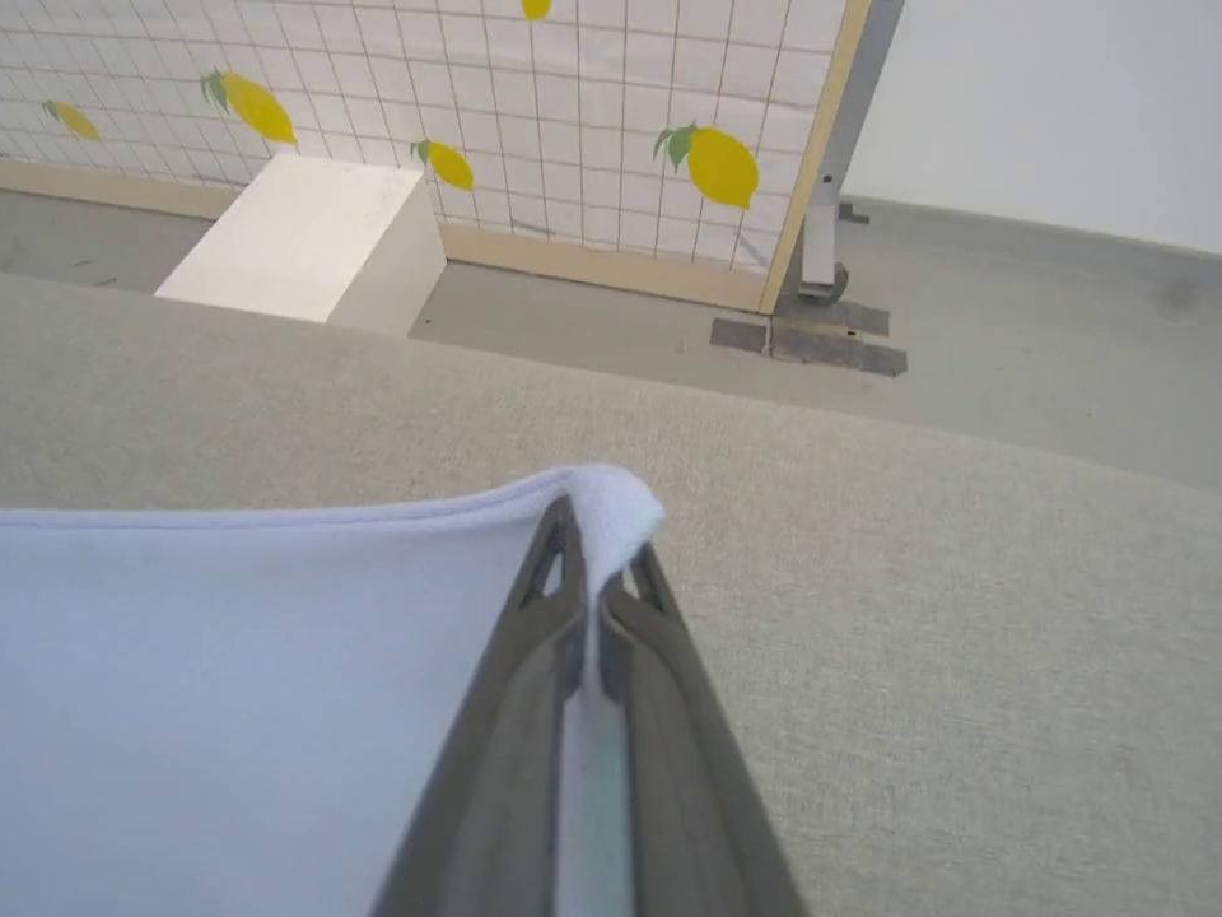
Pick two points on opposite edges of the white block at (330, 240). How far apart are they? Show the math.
Physical size ~ 29.1 cm
Edge pixels: (216, 222), (446, 259)
Size in the image = sqrt((446 - 216)**2 + (259 - 222)**2) = 233 px
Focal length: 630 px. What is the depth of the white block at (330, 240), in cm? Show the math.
Depth = focal length * physical size / size in the image = 630 * 29.1 / 233 = 78.7 cm
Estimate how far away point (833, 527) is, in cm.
29.2
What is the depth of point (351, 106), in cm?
75.4
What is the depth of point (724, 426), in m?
0.331
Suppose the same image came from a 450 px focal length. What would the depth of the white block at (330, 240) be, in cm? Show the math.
Depth = focal length * physical size / size in the image = 450 * 29.1 / 233 = 56.2 cm
